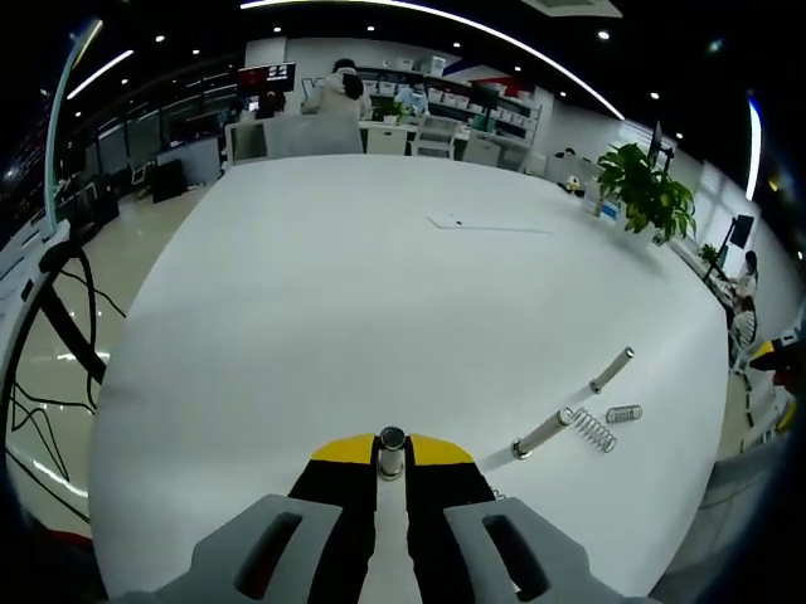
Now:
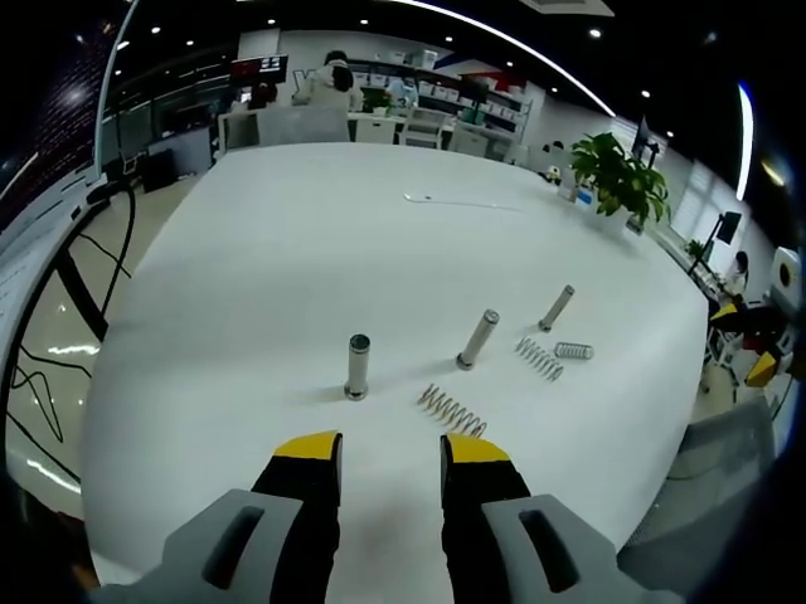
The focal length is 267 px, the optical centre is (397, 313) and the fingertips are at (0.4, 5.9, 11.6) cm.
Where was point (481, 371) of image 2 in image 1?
[535, 455]
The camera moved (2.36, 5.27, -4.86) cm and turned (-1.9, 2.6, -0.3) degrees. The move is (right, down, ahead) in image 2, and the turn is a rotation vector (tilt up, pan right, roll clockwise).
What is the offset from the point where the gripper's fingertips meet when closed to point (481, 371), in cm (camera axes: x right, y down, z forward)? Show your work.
In image 1: (535, 455)
Lens distortion: too large to triangulate
Depth by eye ~ 21.3 cm
Right of the camera ~ 7.1 cm
Down from the camera ~ 4.9 cm
From the fingertips = (right, down, depth) - fingertips = (7.1, 4.9, 21.3) - (0.4, 5.9, 11.6) = (6.7, -1.0, 9.7) cm
Between the fingers? no
